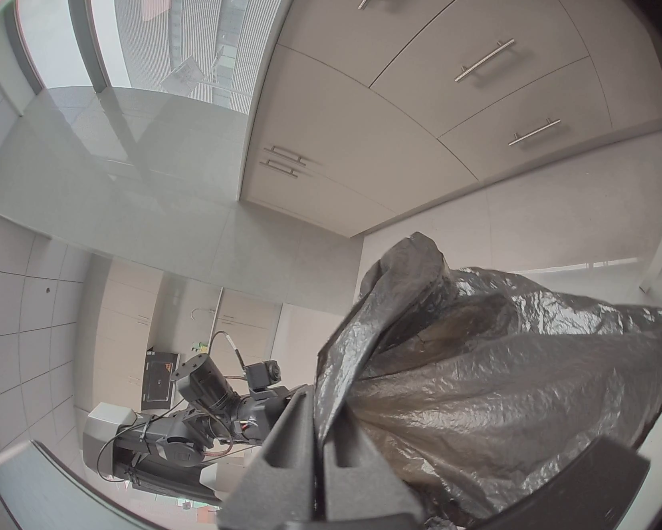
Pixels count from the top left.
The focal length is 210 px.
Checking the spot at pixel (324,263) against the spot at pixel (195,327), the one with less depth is the spot at pixel (324,263).
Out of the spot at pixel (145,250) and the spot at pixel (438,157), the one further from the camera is the spot at pixel (145,250).
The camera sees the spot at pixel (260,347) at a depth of 229 centimeters.
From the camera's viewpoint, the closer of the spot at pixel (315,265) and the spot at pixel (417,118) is the spot at pixel (417,118).
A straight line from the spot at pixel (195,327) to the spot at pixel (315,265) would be 198 centimeters long.
